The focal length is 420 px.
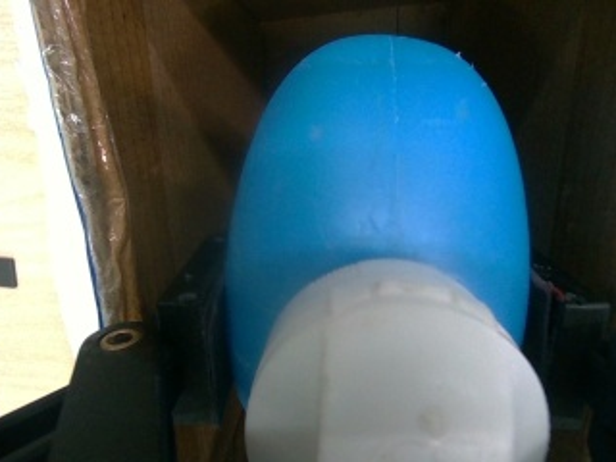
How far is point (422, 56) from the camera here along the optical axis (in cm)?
8.0

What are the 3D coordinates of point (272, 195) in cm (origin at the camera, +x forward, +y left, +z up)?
(7.7, 0.6, 0.6)

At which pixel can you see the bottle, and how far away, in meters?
(384, 220), 0.071 meters

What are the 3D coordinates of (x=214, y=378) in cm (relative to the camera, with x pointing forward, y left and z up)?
(7.6, 1.7, -2.7)

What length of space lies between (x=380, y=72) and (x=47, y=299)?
301 millimetres

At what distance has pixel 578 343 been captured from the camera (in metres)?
0.07

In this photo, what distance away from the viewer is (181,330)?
0.07m

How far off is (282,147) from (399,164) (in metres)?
0.02

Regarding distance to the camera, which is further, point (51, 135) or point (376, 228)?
point (51, 135)

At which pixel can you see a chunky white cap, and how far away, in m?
(393, 376), 0.054 m

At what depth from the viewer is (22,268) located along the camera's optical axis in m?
0.29

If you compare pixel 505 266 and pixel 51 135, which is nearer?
pixel 505 266

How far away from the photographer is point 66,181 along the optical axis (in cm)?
26.2

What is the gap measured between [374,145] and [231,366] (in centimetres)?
5.1

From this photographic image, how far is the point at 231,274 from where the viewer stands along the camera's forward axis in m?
0.08

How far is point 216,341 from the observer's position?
7.8 centimetres

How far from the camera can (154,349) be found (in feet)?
0.22
